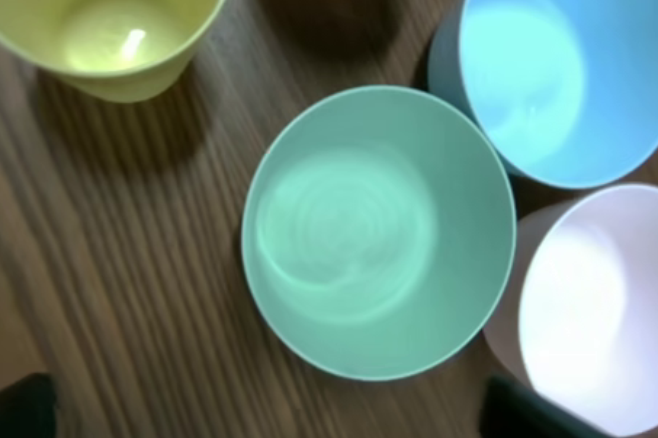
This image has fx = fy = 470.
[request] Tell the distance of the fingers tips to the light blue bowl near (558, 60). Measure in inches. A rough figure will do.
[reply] My estimate: 10 in.
